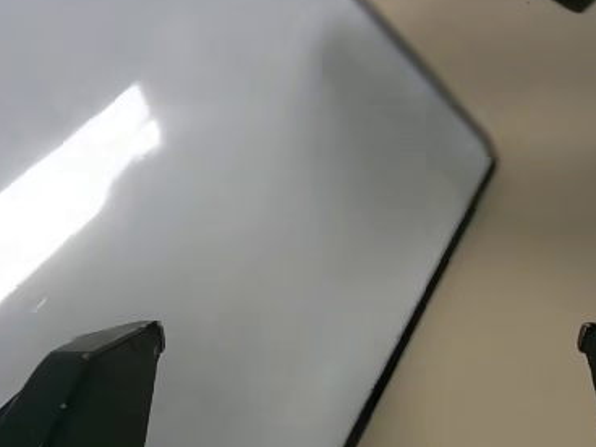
sensor-to-surface at x=204, y=144 distance - 20.6 centimeters
the surface at x=83, y=57 depth (from camera) - 19.6 centimeters
the surface at x=5, y=227 observed depth - 16.5 centimeters
the surface at x=468, y=185 depth from viewpoint - 26.8 centimeters
larger camera distance the surface at x=455, y=191 or the surface at x=68, y=308 - The surface at x=455, y=191
range to the surface at x=62, y=373 - 7.3 centimeters
3D distance between the surface at x=68, y=308 and the surface at x=468, y=185 - 17.0 centimeters
